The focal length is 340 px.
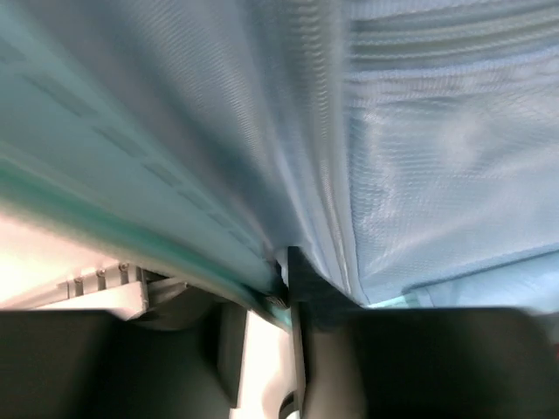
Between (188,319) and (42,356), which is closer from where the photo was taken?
(42,356)

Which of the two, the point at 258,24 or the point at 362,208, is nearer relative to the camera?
the point at 258,24

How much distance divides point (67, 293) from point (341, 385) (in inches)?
18.99

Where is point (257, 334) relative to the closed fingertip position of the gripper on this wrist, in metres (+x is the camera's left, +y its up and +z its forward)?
(0.023, -0.122, 0.242)

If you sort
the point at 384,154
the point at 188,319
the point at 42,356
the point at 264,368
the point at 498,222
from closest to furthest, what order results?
1. the point at 42,356
2. the point at 188,319
3. the point at 384,154
4. the point at 498,222
5. the point at 264,368

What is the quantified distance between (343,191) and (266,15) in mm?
78

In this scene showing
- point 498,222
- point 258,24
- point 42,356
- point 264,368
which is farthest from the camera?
point 264,368

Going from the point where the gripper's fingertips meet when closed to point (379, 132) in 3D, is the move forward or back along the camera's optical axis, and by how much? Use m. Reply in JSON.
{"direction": "back", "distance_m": 0.023}

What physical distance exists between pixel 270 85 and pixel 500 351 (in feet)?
0.326

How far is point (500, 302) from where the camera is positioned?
25.8cm

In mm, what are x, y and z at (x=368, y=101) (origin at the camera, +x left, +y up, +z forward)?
(-30, 39, 117)

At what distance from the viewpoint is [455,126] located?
0.132 meters

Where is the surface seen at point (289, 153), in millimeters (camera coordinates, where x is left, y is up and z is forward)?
(-3, 23, 130)

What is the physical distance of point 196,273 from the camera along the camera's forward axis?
97 millimetres

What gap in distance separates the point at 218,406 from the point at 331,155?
9.4 cm

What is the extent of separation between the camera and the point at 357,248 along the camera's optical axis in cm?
18.8

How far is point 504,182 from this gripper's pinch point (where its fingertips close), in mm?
118

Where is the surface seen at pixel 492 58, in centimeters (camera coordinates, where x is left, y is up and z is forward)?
(-6.9, 5.2, 11.1)

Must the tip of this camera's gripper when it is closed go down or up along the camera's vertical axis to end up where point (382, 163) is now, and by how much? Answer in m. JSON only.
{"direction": "up", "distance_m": 0.037}

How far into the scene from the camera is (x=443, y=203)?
0.546 ft

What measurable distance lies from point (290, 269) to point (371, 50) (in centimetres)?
7.4

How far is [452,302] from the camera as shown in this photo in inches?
10.11

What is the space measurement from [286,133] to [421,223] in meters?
0.095

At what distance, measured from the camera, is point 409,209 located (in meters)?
0.165

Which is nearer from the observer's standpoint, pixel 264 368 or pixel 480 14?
pixel 480 14

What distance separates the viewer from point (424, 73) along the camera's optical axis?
0.367ft

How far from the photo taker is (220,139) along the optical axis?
4.82 inches
